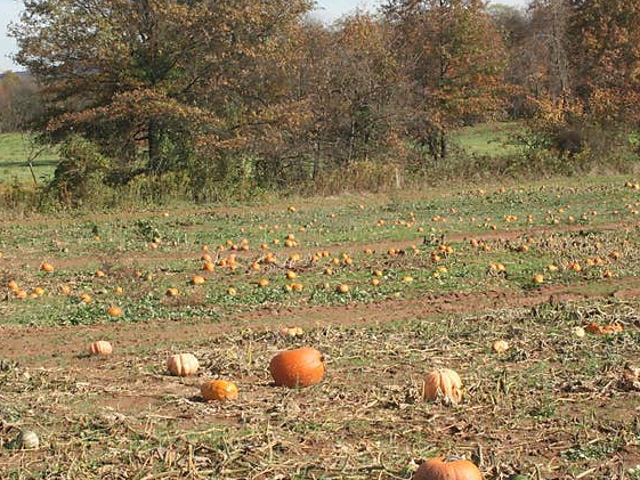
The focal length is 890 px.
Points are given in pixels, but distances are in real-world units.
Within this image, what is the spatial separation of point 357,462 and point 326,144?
65.1 ft

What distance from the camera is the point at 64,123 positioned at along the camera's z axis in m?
20.1

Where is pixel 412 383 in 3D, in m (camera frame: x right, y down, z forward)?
(0.56, 0.88, 5.44)

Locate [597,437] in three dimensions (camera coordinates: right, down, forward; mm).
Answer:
(1397, 996, 4528)

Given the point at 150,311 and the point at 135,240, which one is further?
the point at 135,240

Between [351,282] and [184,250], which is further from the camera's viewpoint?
[184,250]

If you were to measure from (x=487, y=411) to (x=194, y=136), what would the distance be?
52.7 ft

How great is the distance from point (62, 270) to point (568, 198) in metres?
11.4

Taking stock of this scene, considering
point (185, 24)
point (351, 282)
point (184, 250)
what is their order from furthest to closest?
1. point (185, 24)
2. point (184, 250)
3. point (351, 282)

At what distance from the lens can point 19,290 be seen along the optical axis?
9.30 metres

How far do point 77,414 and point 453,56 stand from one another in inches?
1081

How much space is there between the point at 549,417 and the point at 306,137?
1884cm

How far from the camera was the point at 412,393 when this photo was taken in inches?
205

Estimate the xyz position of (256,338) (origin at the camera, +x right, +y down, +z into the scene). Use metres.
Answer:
(-0.51, 0.78, 7.06)

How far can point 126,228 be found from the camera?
14.8 metres

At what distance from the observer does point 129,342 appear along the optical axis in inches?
282

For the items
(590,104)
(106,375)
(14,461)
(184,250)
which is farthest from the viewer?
(590,104)

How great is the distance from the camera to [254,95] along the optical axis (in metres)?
21.4

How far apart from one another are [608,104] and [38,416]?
27060 mm

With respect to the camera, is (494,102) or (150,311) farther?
(494,102)

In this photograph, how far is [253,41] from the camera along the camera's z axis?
2061 cm

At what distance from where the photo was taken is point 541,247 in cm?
1196

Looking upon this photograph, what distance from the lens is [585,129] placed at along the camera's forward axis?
1096 inches
